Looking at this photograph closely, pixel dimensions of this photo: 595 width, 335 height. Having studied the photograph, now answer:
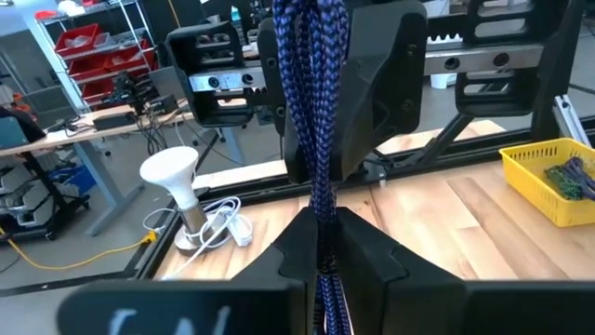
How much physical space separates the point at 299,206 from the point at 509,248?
1.111 feet

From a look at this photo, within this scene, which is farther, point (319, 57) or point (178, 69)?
point (178, 69)

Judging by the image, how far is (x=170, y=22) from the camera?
13.603 feet

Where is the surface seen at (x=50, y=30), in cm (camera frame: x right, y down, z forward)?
(-344.0, -192.9, 411.1)

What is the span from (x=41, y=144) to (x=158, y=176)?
81.18 inches

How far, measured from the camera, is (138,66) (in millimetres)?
3885

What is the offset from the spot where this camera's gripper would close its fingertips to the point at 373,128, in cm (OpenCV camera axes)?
(2.1, -3.7, 1.8)

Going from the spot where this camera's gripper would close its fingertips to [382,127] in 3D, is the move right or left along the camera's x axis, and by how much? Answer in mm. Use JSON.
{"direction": "right", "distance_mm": 28}

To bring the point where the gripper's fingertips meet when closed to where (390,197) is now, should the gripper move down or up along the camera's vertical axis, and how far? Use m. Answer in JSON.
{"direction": "down", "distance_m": 0.031}

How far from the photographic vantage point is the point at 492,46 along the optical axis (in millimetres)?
141

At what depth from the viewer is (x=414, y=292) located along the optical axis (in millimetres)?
47

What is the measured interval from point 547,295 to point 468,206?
51.2 centimetres

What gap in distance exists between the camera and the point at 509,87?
0.152 m

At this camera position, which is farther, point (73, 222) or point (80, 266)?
point (73, 222)

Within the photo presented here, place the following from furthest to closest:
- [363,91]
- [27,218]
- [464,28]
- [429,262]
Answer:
1. [27,218]
2. [464,28]
3. [363,91]
4. [429,262]

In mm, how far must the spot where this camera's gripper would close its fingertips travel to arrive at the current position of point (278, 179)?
551

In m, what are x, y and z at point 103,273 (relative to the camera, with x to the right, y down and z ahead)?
(-1.244, 0.652, 1.889)

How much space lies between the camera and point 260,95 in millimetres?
174

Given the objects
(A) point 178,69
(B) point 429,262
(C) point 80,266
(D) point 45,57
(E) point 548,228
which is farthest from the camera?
(D) point 45,57

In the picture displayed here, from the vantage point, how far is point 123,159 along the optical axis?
355.3 cm

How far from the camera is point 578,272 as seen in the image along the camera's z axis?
34.8 centimetres

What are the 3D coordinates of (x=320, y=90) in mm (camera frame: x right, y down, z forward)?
(6, -22, 84)

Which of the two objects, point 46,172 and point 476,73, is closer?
point 476,73

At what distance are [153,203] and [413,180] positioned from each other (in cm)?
248.6

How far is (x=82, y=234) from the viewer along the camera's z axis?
2354 mm

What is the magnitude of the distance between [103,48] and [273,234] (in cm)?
463.6

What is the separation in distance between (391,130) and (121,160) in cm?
405.8
